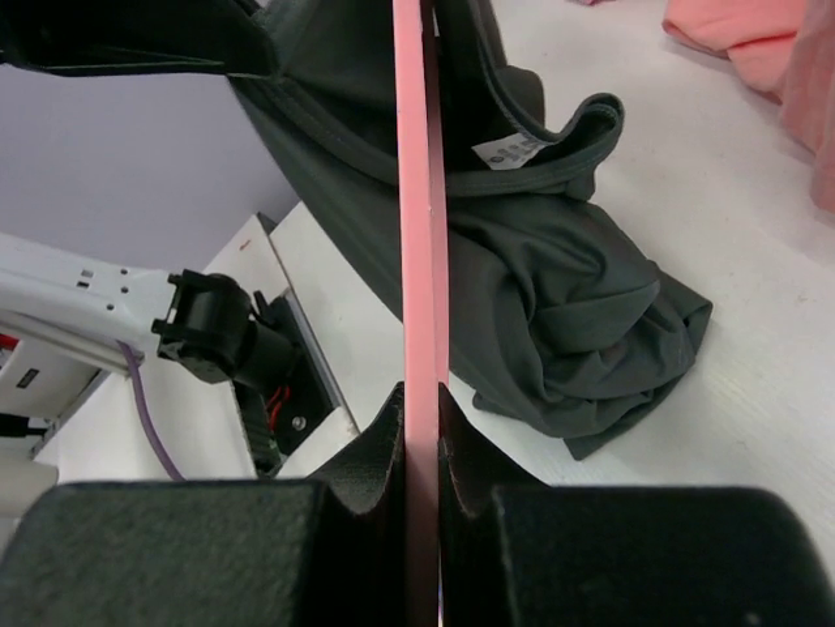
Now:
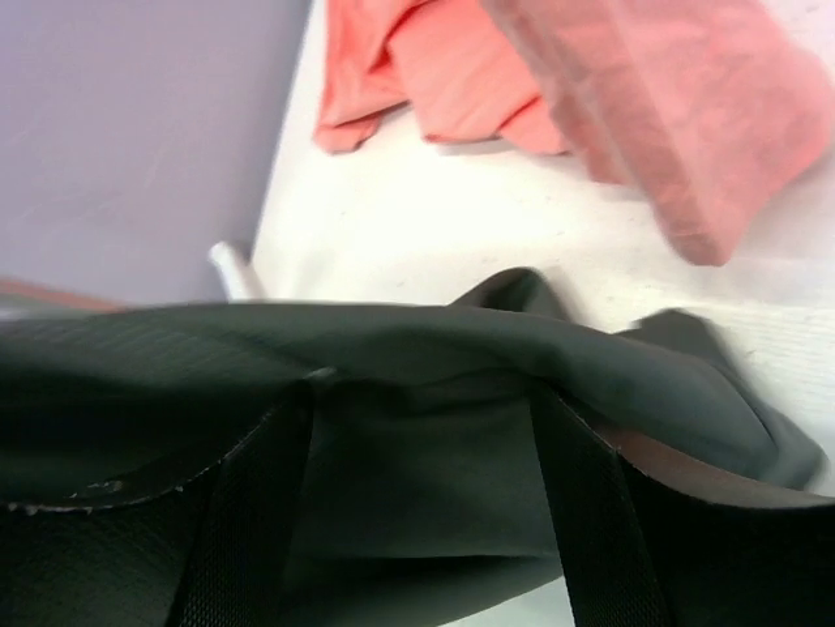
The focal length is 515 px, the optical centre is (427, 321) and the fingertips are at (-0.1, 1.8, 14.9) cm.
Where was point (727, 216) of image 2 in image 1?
out of view
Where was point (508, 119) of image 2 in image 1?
[746, 42]
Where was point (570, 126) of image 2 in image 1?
[804, 62]
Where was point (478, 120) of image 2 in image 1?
[719, 31]
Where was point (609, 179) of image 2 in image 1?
[796, 130]
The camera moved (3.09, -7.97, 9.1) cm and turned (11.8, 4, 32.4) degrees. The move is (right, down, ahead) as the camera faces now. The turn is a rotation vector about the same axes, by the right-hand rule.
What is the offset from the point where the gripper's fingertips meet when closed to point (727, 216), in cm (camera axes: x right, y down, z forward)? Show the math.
Same point in image 1: out of view, so can't triangulate
Estimated depth ≈ 19.9 cm
Right of the camera = (x − centre x) × depth ÷ focal length = (727 − 427) × 19.9 ÷ 515 = 11.6 cm
Down from the camera = (y − centre y) × depth ÷ focal length = (216 − 321) × 19.9 ÷ 515 = -4.1 cm
Offset = (right, down, depth) − fingertips = (11.6, -4.1, 19.9) − (-0.1, 1.8, 14.9) = (11.7, -5.9, 5.0) cm
Would the fingertips close on that exact spot? no
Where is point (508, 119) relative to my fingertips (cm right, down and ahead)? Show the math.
Same point in image 1: (746, 42)
Lens distortion: too large to triangulate
Estimated depth ≈ 34.3 cm
Right of the camera = (x − centre x) × depth ÷ focal length = (508 − 427) × 34.3 ÷ 515 = 5.4 cm
Down from the camera = (y − centre y) × depth ÷ focal length = (119 − 321) × 34.3 ÷ 515 = -13.5 cm
Offset = (right, down, depth) − fingertips = (5.4, -13.5, 34.3) − (-0.1, 1.8, 14.9) = (5.5, -15.3, 19.4) cm
Would the fingertips close on that exact spot? no
